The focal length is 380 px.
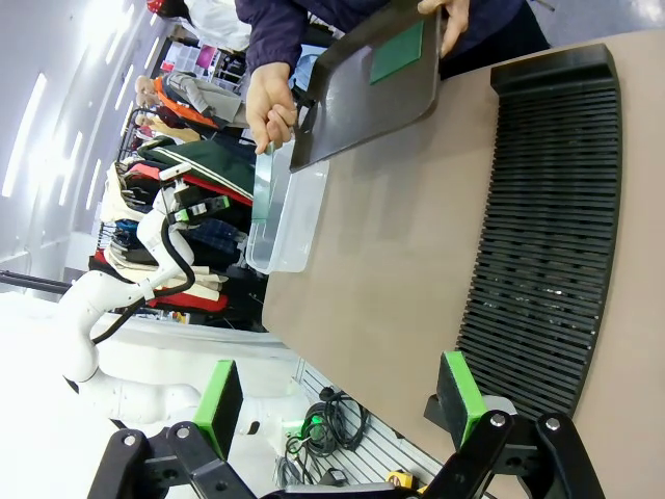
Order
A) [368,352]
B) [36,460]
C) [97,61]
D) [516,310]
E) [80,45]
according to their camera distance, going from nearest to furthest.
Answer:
[516,310]
[368,352]
[36,460]
[80,45]
[97,61]

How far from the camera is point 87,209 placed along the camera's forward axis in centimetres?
547.0

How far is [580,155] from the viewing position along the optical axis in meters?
0.350

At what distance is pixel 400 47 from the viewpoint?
54.2 cm

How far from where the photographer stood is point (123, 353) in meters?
1.711

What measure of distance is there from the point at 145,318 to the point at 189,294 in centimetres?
38.5

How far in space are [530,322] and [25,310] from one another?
7.457ft

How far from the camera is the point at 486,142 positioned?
501 millimetres

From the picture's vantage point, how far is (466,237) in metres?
0.512

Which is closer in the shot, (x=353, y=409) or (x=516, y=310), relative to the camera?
(x=516, y=310)

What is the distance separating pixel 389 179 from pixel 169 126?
333.1 cm

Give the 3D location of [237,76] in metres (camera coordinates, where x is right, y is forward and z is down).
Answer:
(-1.720, 6.065, -3.249)

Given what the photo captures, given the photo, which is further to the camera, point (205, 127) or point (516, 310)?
point (205, 127)

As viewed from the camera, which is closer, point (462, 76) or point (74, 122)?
point (462, 76)

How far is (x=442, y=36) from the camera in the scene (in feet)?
1.512

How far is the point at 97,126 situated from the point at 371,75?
6068 mm

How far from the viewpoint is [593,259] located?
0.323 metres

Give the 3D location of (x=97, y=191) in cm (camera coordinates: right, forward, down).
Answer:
(-412.0, 559.6, -114.6)

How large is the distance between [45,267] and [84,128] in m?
2.012

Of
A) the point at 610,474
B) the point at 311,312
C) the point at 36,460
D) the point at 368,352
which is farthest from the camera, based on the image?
the point at 36,460

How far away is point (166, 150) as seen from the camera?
1.745 metres

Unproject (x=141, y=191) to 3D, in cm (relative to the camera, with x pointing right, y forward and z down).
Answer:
(-99.3, 175.8, -34.1)

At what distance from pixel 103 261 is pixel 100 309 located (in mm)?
1256
